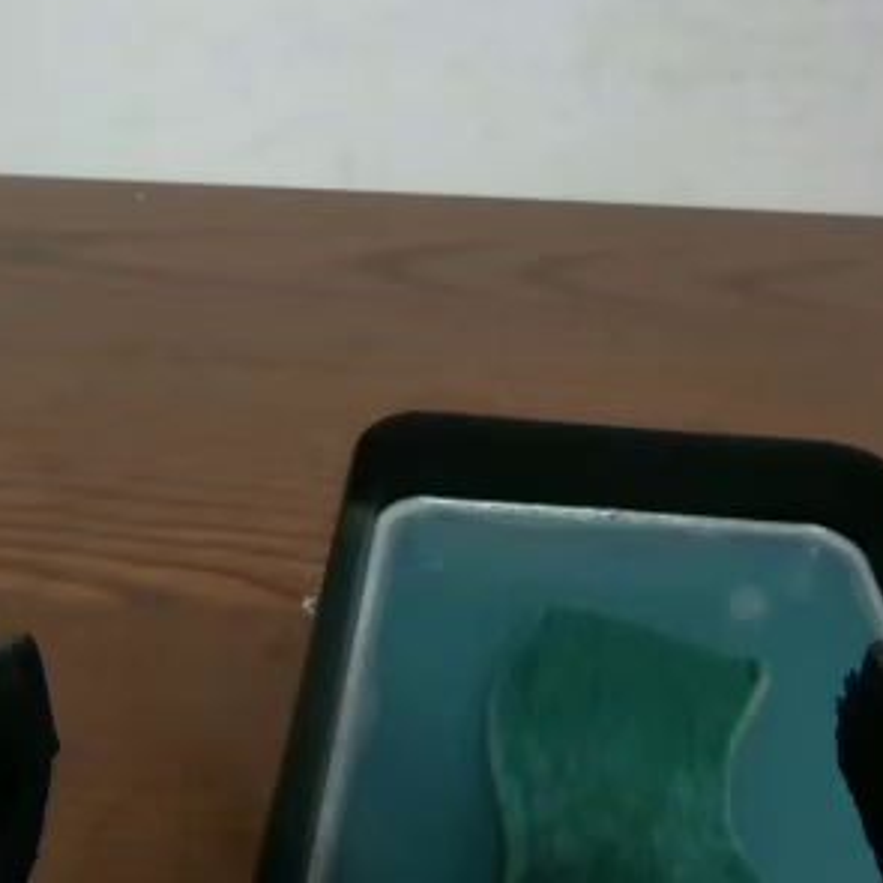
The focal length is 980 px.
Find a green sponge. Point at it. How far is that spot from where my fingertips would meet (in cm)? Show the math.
Where the fingertips would meet: pixel (441, 690), depth ≈ 9.5 cm
Green sponge: pixel (618, 704), depth ≈ 25.5 cm
Forward = object depth - fingertip depth = 25.5 - 9.5 = 16.0 cm
Right of the fingertips ≈ 4.5 cm
Down from the fingertips ≈ 6.0 cm
Total distance = √(forward² + right² + down²) = √(16.0² + 4.5² + 6.0²) = 17.7 cm
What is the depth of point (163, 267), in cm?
51.4
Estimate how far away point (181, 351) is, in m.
0.445
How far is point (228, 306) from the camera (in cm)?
48.3
